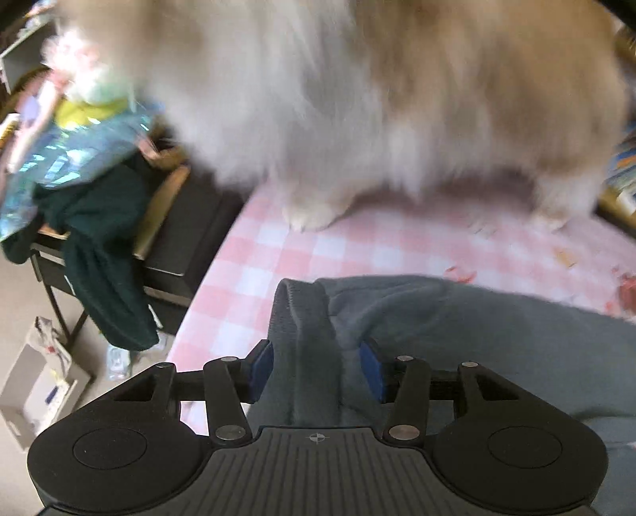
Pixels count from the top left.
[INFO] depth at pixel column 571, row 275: 29.2 cm
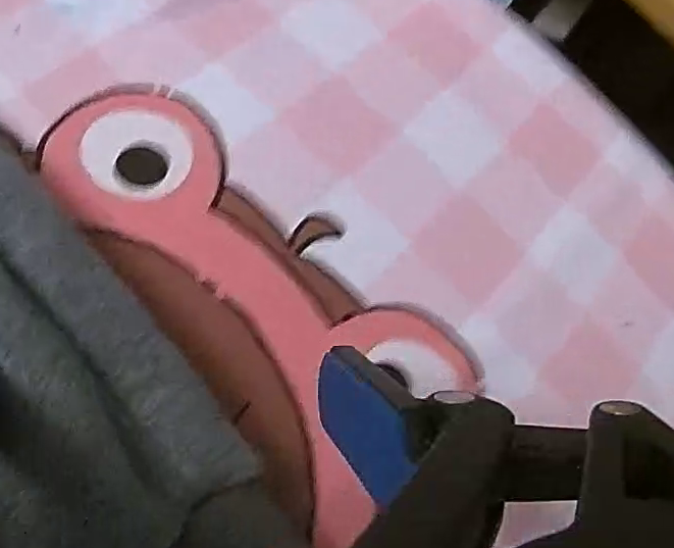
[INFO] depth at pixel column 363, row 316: 19.8 cm
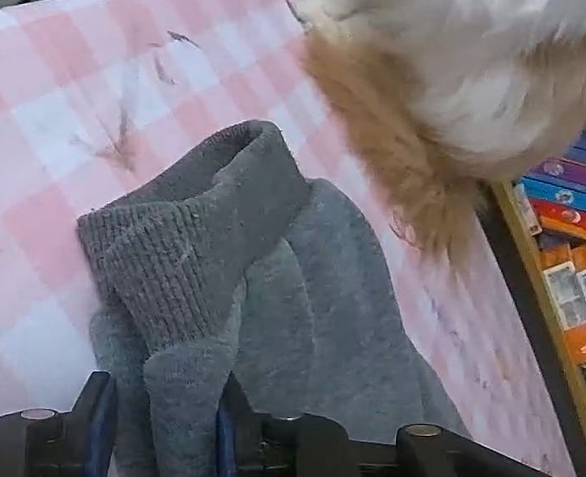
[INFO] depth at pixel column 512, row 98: 38.5 cm
